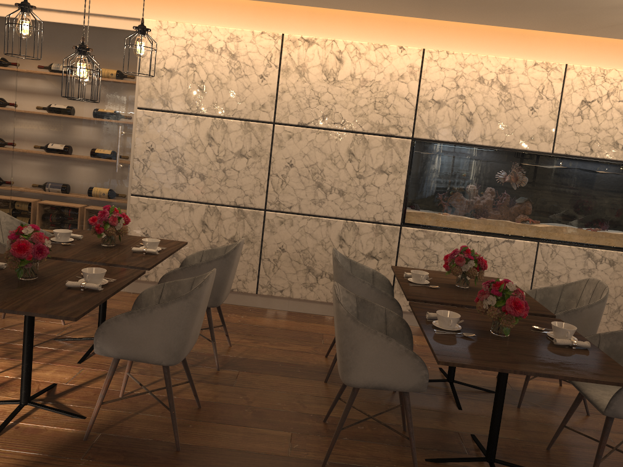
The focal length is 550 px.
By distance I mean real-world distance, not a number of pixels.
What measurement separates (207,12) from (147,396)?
3.26 meters

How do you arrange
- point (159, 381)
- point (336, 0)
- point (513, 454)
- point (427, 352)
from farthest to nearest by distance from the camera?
point (427, 352) → point (336, 0) → point (159, 381) → point (513, 454)

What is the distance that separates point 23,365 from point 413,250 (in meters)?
3.24

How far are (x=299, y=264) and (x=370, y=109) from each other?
60.9 inches

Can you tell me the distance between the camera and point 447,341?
8.66 feet

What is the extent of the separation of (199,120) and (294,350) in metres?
2.19

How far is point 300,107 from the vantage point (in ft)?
15.8

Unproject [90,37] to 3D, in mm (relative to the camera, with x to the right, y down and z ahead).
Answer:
(-1985, -1765, 4821)

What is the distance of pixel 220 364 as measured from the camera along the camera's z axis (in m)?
3.83

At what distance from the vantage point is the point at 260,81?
4.79m

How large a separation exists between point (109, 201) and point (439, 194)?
3.04 m

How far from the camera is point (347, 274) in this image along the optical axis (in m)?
3.59

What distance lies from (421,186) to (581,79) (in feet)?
5.44

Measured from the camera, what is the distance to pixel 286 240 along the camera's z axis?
501 cm

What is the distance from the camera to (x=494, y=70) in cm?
470

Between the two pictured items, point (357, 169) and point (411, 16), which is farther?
point (357, 169)

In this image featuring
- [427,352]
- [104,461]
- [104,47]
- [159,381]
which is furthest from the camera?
[104,47]

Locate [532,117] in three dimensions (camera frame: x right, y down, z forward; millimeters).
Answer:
(1949, -1018, 4750)

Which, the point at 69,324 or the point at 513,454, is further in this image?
the point at 69,324

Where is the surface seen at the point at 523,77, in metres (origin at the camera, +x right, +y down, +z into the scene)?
(1.85, -1.37, 4.70)

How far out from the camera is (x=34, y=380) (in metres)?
3.31

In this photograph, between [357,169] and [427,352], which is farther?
[357,169]

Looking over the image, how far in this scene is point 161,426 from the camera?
117 inches
